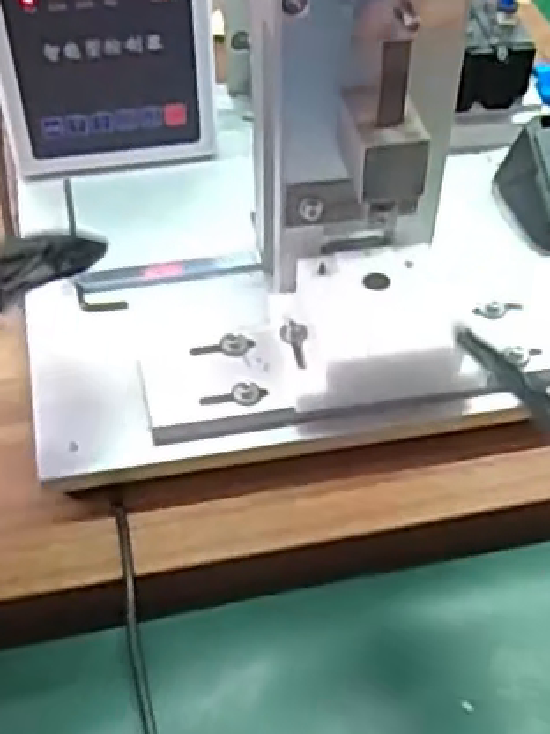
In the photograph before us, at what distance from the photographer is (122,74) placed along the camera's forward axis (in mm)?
519

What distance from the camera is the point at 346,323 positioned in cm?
42.3

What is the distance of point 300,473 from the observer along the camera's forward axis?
431 millimetres

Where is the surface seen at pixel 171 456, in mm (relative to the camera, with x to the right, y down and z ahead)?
(-43, 38, 419)

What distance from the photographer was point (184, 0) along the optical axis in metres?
0.502

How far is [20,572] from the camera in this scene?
0.402 m

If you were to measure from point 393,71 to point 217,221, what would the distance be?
20.2 centimetres

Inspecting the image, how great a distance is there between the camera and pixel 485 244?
0.495 meters

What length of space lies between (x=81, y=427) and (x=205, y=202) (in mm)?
182

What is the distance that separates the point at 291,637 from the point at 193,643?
4.1cm

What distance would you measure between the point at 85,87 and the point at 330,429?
0.742ft

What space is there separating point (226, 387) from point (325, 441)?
0.158 feet

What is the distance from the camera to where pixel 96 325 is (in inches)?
18.44

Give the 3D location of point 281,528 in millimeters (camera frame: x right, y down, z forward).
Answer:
(3, 69, 422)

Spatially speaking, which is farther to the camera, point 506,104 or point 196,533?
point 506,104

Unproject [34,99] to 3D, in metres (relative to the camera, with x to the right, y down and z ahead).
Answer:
(-0.121, -0.133, 0.521)

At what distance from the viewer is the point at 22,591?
1.309 feet

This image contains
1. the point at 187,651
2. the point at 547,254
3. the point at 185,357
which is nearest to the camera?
the point at 187,651

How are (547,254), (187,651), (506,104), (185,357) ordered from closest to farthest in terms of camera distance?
(187,651), (185,357), (547,254), (506,104)

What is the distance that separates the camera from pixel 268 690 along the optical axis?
39.0 cm

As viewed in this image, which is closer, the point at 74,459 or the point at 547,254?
the point at 74,459

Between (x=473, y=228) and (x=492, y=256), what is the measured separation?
0.072 feet

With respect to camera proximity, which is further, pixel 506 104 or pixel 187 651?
pixel 506 104
